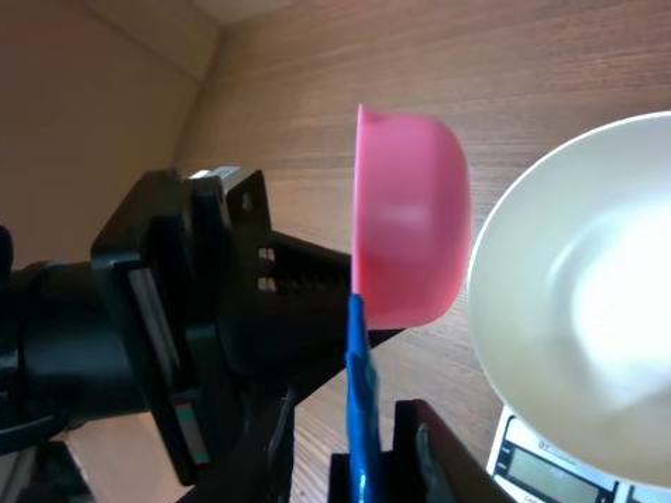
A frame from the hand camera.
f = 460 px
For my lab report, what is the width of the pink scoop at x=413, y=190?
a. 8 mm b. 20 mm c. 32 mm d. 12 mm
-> c.
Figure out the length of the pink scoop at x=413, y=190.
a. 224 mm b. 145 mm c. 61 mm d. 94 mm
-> c.
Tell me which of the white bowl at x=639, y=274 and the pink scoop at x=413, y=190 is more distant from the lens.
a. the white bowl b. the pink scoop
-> a.
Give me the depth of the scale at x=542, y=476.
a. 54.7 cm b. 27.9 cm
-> b.
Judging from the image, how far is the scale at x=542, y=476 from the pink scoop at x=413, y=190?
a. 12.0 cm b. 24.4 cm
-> b.
